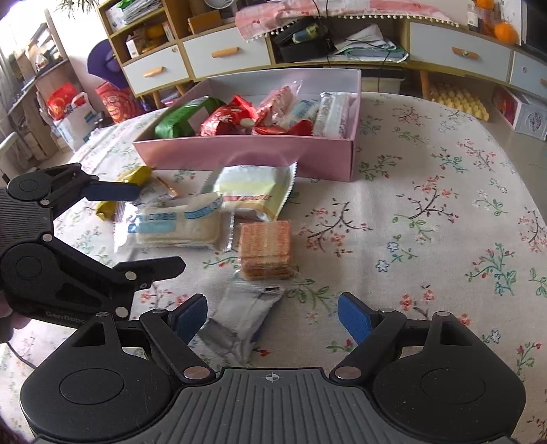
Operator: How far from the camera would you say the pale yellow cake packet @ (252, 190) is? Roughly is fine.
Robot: Looks like 22 centimeters.
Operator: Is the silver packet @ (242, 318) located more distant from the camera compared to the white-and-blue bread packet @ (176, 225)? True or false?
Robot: False
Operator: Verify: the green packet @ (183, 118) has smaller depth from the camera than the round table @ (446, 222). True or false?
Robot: False
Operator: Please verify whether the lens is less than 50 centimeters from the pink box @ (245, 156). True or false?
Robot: True
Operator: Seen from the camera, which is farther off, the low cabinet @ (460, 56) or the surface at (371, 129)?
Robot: It would be the low cabinet @ (460, 56).
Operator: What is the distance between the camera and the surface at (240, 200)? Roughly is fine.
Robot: Close to 22 centimeters.
